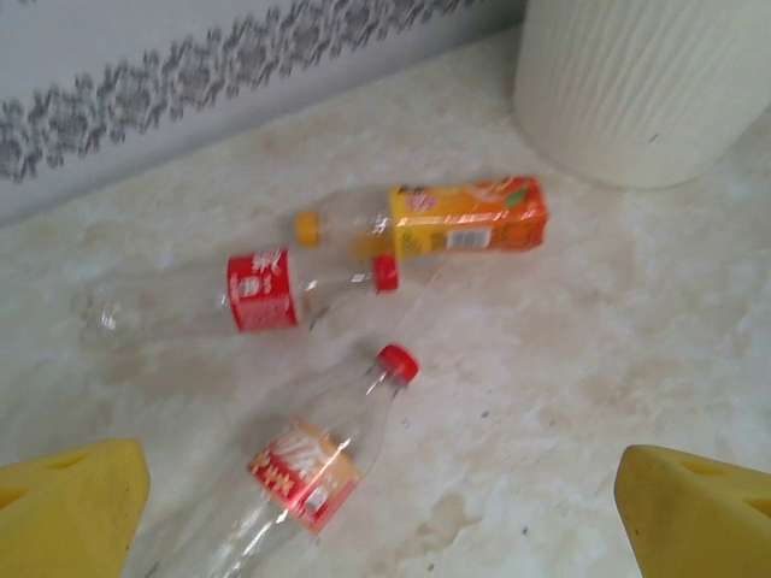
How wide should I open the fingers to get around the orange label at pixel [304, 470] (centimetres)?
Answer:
5.7
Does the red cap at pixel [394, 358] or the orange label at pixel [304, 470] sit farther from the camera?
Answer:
red cap
